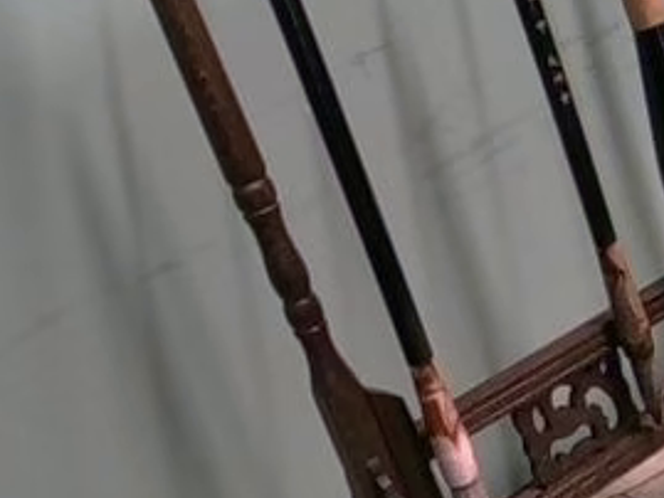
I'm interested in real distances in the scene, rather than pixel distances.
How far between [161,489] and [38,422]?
0.06m

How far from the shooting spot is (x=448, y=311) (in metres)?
0.43

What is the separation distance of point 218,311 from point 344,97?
10.0 centimetres

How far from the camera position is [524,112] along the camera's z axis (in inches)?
16.87

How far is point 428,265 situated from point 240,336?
0.292 ft

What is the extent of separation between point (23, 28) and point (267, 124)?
98 millimetres

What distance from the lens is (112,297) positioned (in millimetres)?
360

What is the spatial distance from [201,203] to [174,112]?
36mm

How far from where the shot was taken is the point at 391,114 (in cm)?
40.3

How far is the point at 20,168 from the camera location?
0.34 meters

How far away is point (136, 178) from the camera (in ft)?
1.18

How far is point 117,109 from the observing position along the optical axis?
0.35m

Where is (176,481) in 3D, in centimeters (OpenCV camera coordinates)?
(-6.1, 9.1, 37.8)

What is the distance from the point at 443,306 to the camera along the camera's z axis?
0.42 meters

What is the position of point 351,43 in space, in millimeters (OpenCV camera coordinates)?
(7, -83, 392)

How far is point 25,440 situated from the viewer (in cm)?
35.1

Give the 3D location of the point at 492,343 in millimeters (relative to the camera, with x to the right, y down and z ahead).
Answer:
(71, 42, 441)
